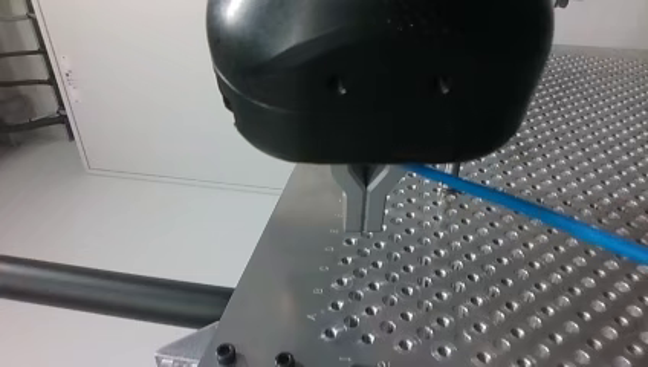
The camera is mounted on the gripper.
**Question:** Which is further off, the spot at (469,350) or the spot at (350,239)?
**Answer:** spot at (350,239)

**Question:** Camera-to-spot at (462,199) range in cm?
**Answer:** 37

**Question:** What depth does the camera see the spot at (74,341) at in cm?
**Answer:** 110

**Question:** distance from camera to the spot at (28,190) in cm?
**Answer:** 157

